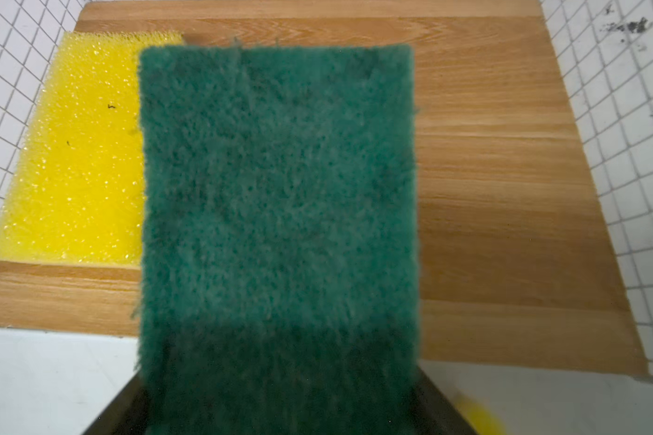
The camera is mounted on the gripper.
In which direction, rightward or leftward from the camera, would a sideways sweep of the green sponge near (x=280, y=292) bring it into contact with the yellow foam sponge near (x=72, y=212)? -> leftward
If the camera were focused on the yellow foam sponge near (x=72, y=212), would switching to the green sponge near (x=280, y=292) mean focusing farther away? -> no
Switching sharp focus from the green sponge near (x=280, y=292) to the yellow foam sponge near (x=72, y=212), should the focus distance move farther or nearer? -> farther
To put the yellow foam sponge near (x=72, y=212) dead centre, is aiming the camera a bit more to the left the correct fix? -> yes
